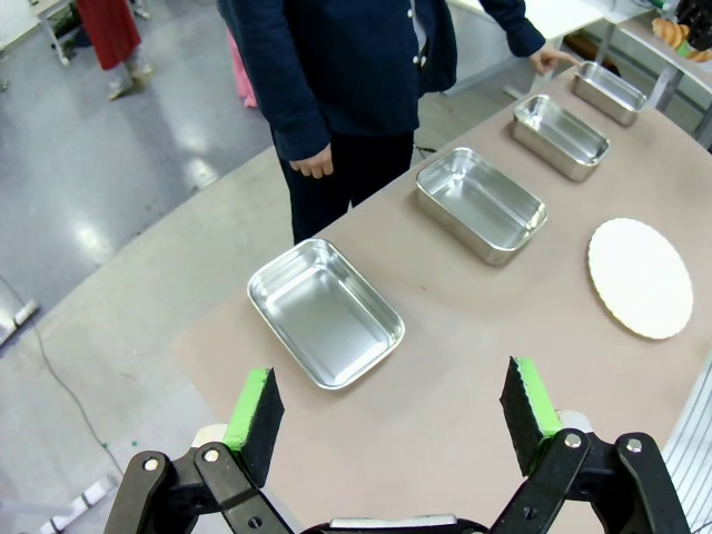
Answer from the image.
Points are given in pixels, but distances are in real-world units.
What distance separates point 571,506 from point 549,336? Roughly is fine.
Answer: 23 cm
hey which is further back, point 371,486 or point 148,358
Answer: point 148,358
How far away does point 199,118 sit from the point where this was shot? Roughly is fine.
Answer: 213 cm
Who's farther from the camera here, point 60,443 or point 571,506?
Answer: point 60,443
